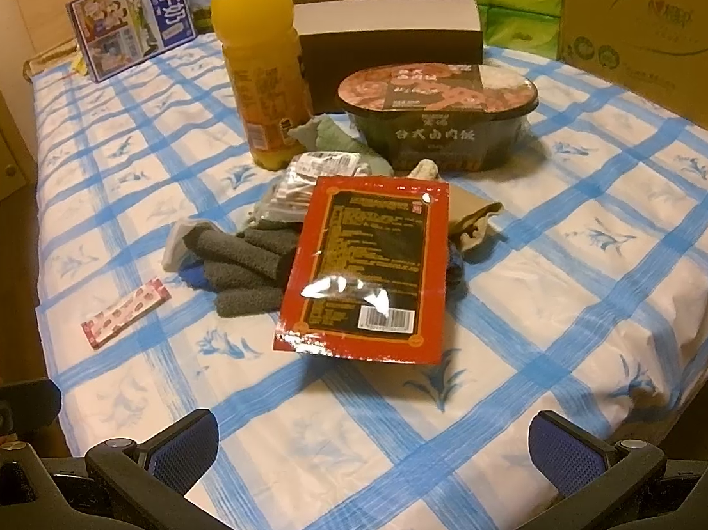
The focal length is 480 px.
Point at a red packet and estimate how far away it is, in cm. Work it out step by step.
Pixel: (365, 294)
Endpoints: (294, 261), (445, 273)
Size in the image = sqrt((445 - 294)^2 + (273 - 261)^2) = 151 px
True size: about 10.8 cm
Depth = focal length * true size / size in the image = 480 * 10.8 / 151 = 34.3 cm
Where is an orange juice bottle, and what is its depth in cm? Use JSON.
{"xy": [251, 2], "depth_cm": 40.0}
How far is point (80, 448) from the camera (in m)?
0.311
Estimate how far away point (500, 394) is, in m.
0.315
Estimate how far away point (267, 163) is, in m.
0.538
